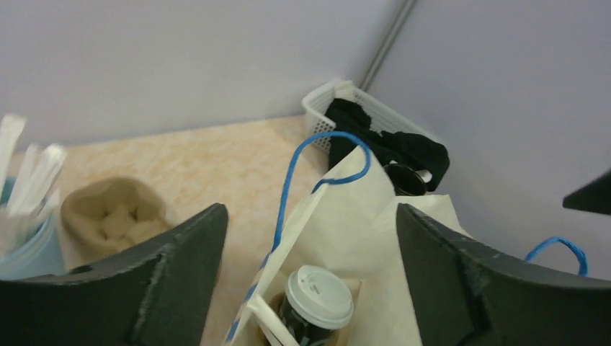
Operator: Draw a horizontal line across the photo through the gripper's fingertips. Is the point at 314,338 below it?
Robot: Yes.
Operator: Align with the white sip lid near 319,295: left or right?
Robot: Right.
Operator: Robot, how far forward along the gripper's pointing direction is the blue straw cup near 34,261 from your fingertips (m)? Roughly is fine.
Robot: 0.04m.
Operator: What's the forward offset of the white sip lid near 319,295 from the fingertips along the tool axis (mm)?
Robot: 43mm.
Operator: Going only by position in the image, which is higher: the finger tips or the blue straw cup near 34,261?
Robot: The finger tips.
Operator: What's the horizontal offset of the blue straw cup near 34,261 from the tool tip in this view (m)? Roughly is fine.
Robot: Left by 0.25m.
